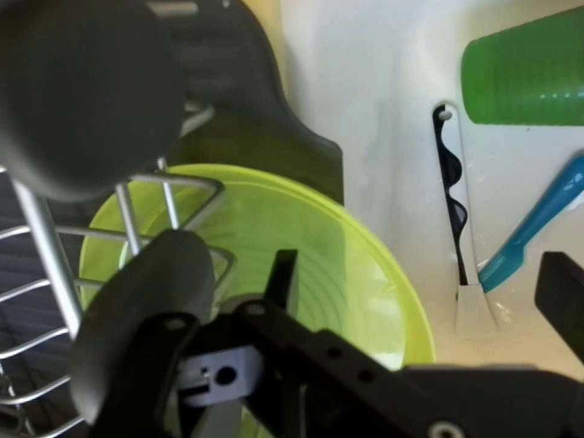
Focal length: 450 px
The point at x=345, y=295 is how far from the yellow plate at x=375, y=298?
I'd say 1.4 cm.

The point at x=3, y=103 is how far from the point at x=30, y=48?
I'd say 1.1 cm.

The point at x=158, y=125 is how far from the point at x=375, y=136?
I'd say 27.9 cm.

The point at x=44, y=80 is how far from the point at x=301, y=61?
I'd say 30.8 cm.

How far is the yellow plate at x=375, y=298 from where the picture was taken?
Maybe 20.4 cm.

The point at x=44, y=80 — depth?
It's 8.0 cm away.

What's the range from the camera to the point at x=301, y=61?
I'd say 36.6 cm.

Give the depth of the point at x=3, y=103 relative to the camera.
I'd estimate 7.4 cm.

